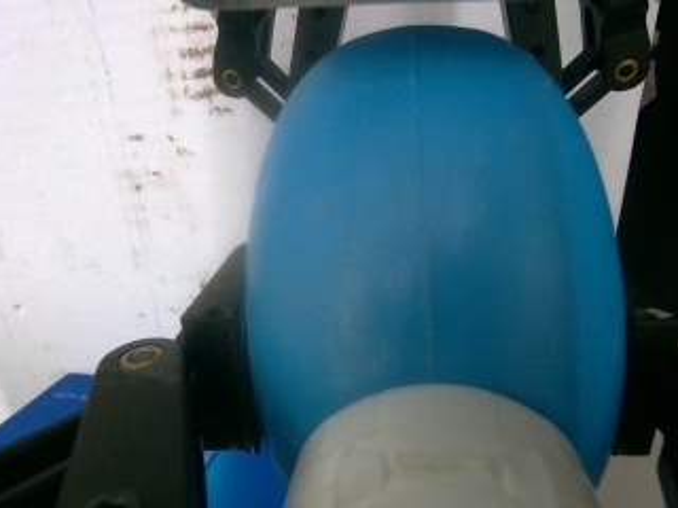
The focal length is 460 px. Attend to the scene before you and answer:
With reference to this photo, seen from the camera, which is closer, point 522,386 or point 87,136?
point 522,386

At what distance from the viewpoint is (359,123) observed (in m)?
0.07

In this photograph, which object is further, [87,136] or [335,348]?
[87,136]

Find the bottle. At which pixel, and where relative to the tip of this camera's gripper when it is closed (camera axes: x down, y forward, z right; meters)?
(435,244), offset (-0.009, -0.047, -0.002)

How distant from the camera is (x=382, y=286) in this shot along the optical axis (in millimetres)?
67

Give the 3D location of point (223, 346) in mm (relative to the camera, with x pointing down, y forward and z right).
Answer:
(15, 78, -19)

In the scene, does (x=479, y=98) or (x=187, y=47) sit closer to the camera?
(x=479, y=98)

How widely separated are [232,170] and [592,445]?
0.834 ft

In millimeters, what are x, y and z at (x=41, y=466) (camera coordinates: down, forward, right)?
(31, 69, -43)

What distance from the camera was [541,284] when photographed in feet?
0.21

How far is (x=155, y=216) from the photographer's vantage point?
12.06 inches

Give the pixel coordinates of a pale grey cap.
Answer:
(445, 454)

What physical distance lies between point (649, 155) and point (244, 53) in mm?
365

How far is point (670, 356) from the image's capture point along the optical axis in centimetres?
7.4

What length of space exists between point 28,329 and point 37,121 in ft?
0.53

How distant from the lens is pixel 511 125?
69 millimetres

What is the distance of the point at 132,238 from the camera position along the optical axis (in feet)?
1.03

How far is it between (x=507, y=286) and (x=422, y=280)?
1.2 cm

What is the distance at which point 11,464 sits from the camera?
0.218ft
